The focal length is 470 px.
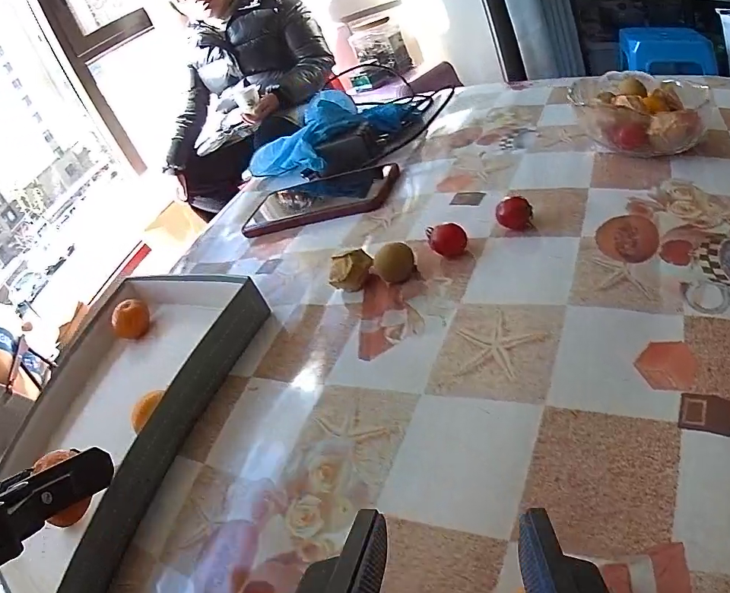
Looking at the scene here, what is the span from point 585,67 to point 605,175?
4.922 feet

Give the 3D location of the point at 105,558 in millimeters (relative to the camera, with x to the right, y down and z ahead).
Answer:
(-168, 144, 222)

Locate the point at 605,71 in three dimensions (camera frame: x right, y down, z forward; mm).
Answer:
(844, -919, 1485)

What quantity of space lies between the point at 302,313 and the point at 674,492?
256 mm

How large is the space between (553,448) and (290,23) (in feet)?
4.980

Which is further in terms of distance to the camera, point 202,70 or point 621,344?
point 202,70

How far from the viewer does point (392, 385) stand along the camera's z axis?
0.242 meters

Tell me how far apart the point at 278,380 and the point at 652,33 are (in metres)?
1.506

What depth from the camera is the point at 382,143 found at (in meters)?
0.488

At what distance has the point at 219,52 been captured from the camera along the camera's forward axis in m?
1.344

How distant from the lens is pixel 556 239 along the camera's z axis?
0.920 feet

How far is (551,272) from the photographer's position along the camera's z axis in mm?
258

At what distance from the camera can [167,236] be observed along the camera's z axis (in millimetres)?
1837

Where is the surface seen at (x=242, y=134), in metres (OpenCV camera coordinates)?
(-0.416, -0.544, 1.463)

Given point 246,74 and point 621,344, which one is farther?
point 246,74

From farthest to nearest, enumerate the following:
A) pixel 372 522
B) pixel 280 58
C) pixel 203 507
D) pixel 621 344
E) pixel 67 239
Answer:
pixel 67 239, pixel 280 58, pixel 203 507, pixel 621 344, pixel 372 522

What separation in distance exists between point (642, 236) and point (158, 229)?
6.168 feet

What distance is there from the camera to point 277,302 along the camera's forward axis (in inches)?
13.97

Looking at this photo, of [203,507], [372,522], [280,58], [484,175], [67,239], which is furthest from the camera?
[67,239]

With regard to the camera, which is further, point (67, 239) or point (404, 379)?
point (67, 239)

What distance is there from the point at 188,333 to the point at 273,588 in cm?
24.3

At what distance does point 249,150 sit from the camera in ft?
4.984

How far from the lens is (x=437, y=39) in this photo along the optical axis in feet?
4.678
